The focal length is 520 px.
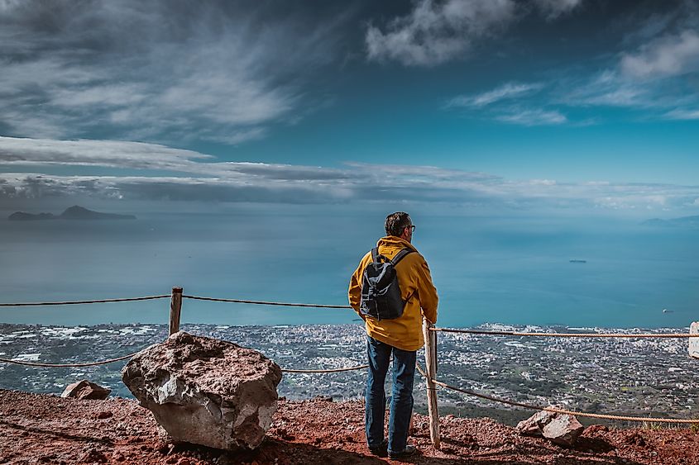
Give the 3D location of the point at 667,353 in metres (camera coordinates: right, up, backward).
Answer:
(12.75, -4.85, -20.89)

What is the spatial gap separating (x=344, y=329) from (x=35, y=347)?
12.5 meters

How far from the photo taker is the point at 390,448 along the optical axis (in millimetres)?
4410

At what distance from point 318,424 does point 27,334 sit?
20.3 meters

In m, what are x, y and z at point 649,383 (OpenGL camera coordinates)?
(9.32, -4.70, -16.16)

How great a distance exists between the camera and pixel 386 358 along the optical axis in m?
4.34

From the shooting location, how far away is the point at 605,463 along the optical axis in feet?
15.6

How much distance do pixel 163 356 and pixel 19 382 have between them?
33.0 feet

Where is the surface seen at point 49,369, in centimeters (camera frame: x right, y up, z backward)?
(-828, -379, -1434)

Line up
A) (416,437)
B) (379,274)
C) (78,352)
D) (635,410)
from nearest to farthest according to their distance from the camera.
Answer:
(379,274) < (416,437) < (635,410) < (78,352)

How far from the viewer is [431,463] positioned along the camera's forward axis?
4473 mm

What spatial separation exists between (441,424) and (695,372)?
52.9 feet

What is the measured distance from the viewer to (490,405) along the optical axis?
45.6 ft

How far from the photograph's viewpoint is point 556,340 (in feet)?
81.3

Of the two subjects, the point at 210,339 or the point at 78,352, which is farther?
the point at 78,352

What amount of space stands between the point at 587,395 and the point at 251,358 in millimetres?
14823

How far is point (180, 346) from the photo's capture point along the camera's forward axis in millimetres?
4504

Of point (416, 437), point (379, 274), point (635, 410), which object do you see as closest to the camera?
point (379, 274)

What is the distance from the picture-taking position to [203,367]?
4.27 meters

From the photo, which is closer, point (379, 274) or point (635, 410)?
point (379, 274)

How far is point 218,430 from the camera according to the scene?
404cm

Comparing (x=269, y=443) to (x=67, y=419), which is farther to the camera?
(x=67, y=419)

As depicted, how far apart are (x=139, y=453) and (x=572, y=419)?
4.16m
